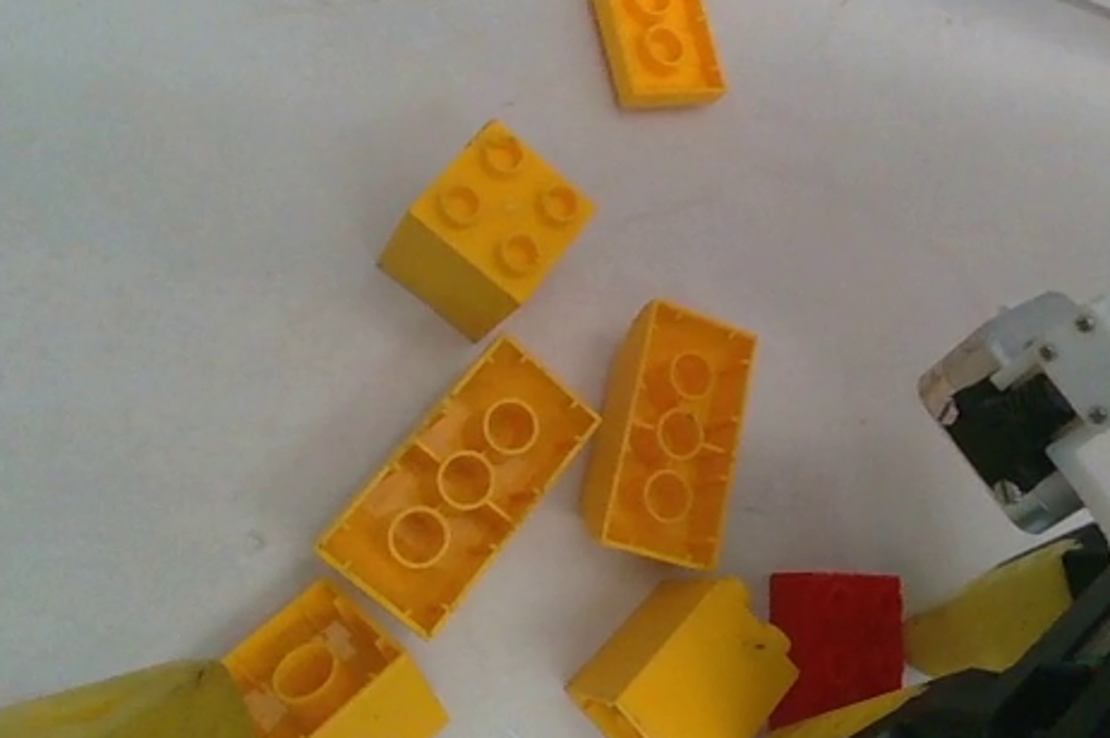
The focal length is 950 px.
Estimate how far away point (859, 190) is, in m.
0.312
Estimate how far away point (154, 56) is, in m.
0.217
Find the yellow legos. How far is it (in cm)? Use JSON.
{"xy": [677, 432], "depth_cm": 24.2}
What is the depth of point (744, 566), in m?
0.262
